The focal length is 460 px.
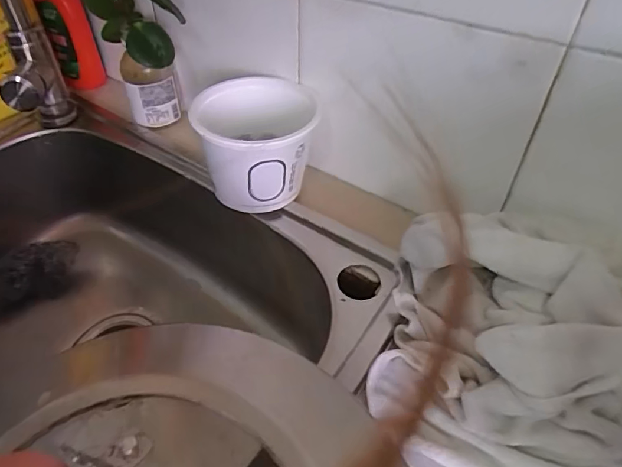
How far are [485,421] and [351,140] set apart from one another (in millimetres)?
255

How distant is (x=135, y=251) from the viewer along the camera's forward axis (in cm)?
60.3

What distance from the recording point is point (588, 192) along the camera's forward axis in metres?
0.36

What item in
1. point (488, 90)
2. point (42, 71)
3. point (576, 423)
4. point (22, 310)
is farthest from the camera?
point (22, 310)

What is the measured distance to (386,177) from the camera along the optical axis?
1.467 ft

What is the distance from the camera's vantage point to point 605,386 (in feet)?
0.90

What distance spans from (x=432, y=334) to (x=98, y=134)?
41.9 centimetres

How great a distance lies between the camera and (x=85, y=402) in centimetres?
21.4

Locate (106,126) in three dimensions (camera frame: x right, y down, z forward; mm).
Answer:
(-240, -125, 514)

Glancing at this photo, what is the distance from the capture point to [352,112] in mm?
423

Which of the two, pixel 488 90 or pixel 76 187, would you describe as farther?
pixel 76 187

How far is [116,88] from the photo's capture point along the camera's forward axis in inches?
24.25

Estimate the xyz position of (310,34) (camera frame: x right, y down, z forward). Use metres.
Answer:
(-0.001, -0.170, 0.387)

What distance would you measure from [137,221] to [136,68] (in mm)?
202

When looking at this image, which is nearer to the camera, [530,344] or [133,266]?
[530,344]

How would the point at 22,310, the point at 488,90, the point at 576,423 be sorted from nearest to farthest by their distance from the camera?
the point at 576,423 < the point at 488,90 < the point at 22,310

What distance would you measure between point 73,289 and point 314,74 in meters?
0.43

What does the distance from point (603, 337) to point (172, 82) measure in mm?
445

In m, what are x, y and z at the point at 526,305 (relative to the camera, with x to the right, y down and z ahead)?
(0.137, 0.045, 0.322)

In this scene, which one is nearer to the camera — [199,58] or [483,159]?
[483,159]

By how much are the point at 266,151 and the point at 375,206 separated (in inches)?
5.27

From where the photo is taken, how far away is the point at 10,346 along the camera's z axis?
529mm

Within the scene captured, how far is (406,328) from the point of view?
343mm
